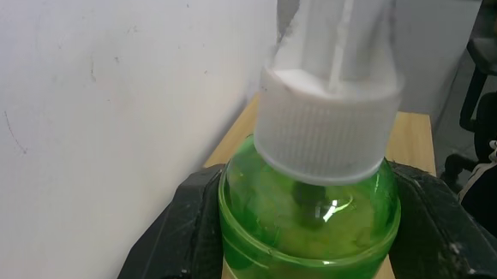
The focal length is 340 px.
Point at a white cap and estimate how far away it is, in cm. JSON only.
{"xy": [332, 84], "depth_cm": 5.5}
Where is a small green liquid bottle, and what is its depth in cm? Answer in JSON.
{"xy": [307, 246], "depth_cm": 6.6}
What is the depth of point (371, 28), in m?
0.054
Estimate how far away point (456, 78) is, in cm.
93.4
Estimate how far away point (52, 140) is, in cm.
22.9
